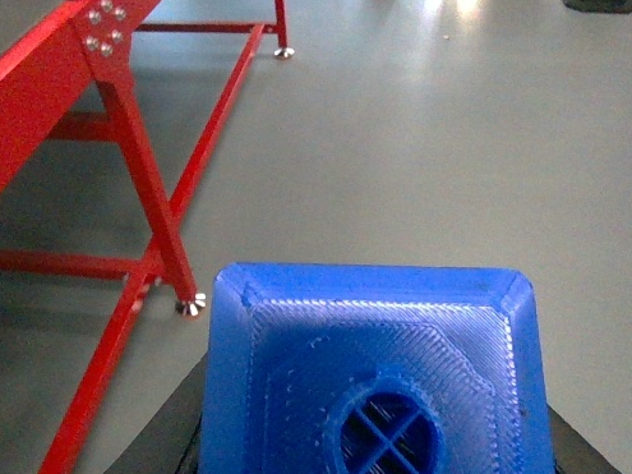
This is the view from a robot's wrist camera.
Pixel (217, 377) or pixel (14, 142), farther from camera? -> pixel (14, 142)
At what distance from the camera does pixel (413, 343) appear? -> approx. 6.4 centimetres
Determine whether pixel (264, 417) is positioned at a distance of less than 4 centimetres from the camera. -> no
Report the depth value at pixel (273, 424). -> approx. 6.3 centimetres
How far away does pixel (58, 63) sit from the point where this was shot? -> approx. 66.2 centimetres
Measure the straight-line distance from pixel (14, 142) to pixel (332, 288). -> approx. 64.3 centimetres
